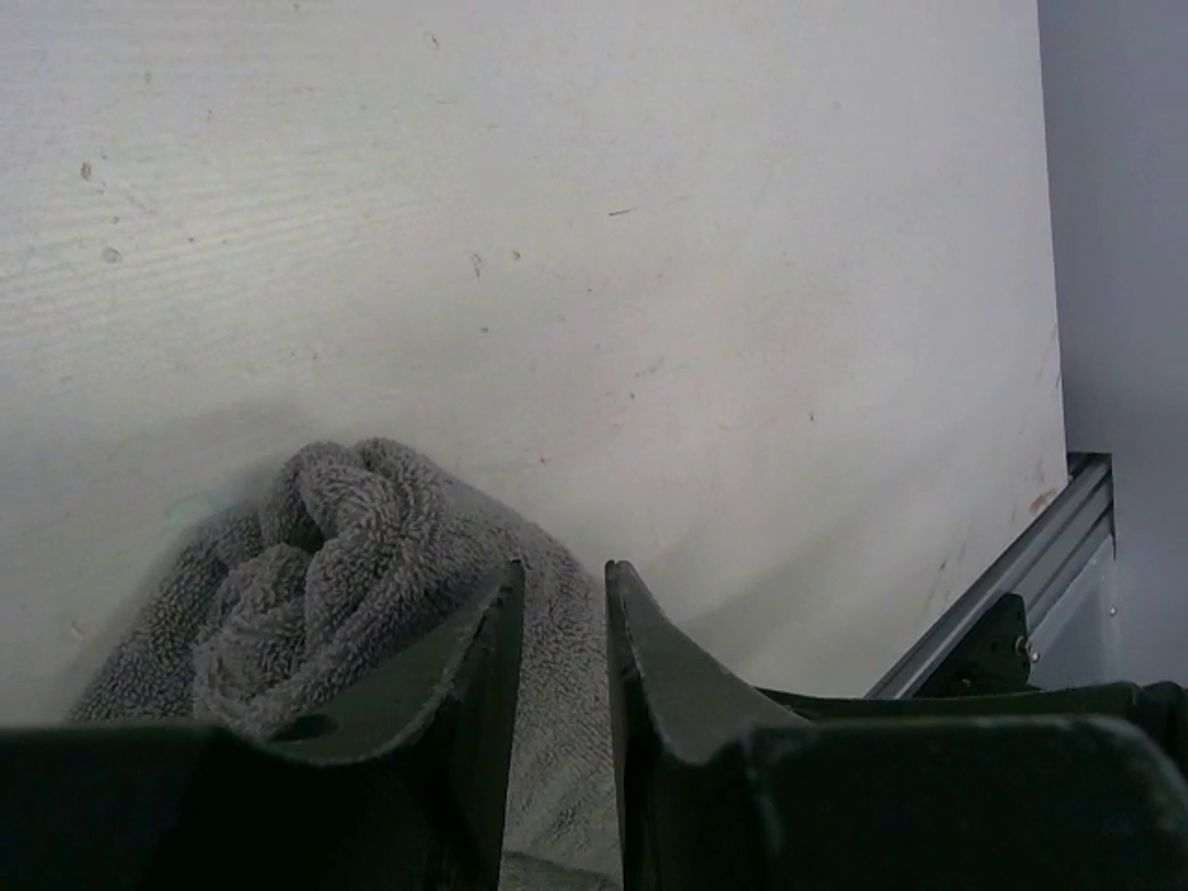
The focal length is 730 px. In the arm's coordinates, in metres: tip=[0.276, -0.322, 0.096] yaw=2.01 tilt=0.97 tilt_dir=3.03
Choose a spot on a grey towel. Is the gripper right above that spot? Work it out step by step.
Grey towel: pixel (320, 580)
Where the gripper would land: (460, 537)
Gap right in the picture ≈ -0.033 m
Gap up in the picture ≈ -0.008 m
Picture right, in the arm's axes = (cos(yaw), sin(yaw)) = (cos(2.01), sin(2.01)) = (-0.425, 0.905)
Picture up, in the arm's axes = (-sin(yaw), cos(yaw)) = (-0.905, -0.425)
Move = gap right * picture right + gap up * picture up = -0.033 * (-0.425, 0.905) + (-0.008) * (-0.905, -0.425) = (0.021, -0.026) m
Goal = tip + move = (0.276, -0.322) + (0.021, -0.026) = (0.297, -0.348) m
Length of the move = sqrt(0.021^2 + (-0.026)^2) = 0.033 m
Lined up (within 0.02 m)? 0.033 >= 0.02, so no
